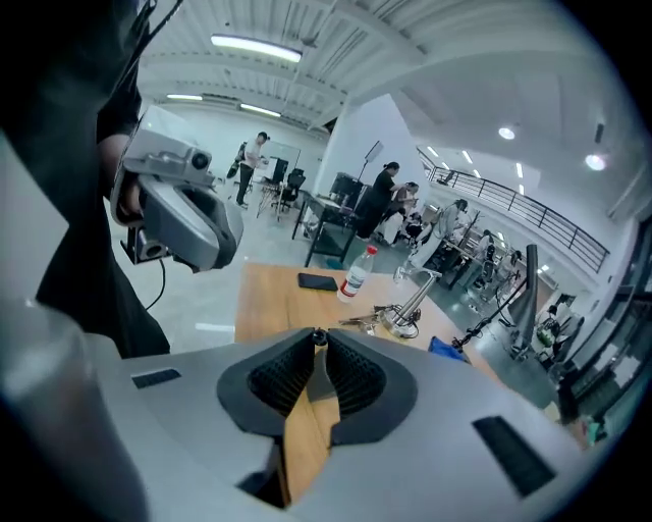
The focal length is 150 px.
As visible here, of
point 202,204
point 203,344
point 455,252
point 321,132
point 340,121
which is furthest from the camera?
point 321,132

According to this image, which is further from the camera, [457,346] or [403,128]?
[403,128]

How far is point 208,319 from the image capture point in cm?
99.5

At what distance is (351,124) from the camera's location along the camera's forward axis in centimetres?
220.1

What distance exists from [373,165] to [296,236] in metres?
2.063

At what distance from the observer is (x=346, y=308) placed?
1.744 feet

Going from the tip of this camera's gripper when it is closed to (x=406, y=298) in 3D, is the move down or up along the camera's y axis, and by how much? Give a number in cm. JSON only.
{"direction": "down", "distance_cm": 15.8}

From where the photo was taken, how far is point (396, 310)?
0.545 metres

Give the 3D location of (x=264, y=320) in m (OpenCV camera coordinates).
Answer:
(-0.163, 0.170, 0.381)

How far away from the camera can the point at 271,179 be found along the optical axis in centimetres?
271.0

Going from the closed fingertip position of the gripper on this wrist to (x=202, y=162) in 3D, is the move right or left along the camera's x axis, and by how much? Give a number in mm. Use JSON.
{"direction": "left", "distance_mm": 113}

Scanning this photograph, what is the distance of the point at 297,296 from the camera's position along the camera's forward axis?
505 millimetres

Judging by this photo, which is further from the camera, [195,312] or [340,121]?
[340,121]

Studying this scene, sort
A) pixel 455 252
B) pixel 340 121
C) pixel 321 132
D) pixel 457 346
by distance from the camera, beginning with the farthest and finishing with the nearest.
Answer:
pixel 321 132 > pixel 455 252 > pixel 340 121 > pixel 457 346

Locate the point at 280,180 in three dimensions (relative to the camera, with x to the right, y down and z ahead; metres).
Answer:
(-0.882, -1.531, 2.816)

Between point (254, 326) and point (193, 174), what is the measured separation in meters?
0.358

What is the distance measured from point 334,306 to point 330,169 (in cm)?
280.9

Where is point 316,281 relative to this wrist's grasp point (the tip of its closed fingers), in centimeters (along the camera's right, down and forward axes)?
(-2.7, 4.2, 48.8)

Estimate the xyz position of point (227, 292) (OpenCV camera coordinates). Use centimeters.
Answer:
(-91.1, 32.3, 128.2)

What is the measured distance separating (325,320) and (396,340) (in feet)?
0.871

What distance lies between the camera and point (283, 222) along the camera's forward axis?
10.038 ft

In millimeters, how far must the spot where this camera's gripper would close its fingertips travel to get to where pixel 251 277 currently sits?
464

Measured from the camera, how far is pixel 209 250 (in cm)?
7.4

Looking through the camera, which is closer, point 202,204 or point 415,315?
point 202,204

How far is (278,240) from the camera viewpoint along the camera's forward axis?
240.2 cm

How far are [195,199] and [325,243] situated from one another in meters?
1.954

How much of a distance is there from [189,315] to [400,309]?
1441 mm
